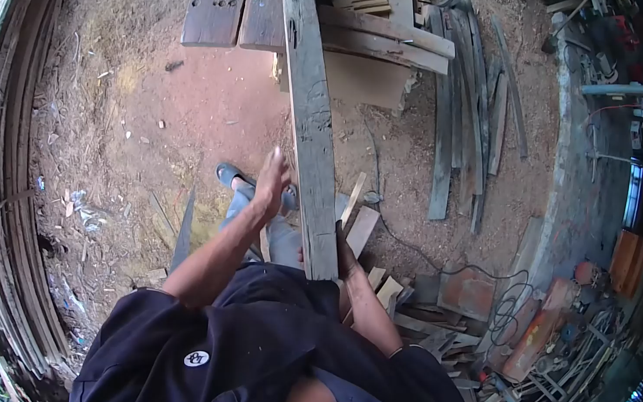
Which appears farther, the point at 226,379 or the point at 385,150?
the point at 385,150

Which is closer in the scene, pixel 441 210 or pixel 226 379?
pixel 226 379

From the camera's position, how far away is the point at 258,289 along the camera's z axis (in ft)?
1.734

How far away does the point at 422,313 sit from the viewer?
5.276 feet

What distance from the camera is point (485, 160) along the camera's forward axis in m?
1.437

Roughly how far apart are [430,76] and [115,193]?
1964mm

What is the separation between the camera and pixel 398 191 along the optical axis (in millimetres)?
1475

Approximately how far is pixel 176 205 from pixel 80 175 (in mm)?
732

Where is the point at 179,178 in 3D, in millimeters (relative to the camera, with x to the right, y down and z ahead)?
(-746, -118, 1266)

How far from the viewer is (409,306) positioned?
1574 mm

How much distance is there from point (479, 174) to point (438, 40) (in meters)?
1.035

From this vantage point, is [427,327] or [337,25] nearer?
[337,25]

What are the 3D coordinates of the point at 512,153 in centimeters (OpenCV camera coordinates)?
(140.6, -32.6, 156.3)

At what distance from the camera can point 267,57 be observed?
116.2cm

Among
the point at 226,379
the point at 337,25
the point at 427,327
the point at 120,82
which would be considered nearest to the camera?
the point at 226,379

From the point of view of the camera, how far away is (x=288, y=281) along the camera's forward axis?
22.38 inches

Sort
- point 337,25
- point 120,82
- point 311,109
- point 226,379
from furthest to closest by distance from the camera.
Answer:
point 120,82 → point 337,25 → point 311,109 → point 226,379

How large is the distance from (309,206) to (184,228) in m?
0.986

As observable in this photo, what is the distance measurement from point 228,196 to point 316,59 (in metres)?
0.988

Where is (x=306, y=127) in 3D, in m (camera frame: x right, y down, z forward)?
(-0.029, -0.144, 0.513)

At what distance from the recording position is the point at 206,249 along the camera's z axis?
0.419 m

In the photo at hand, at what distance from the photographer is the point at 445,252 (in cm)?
160.0

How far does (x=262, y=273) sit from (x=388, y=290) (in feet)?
3.333
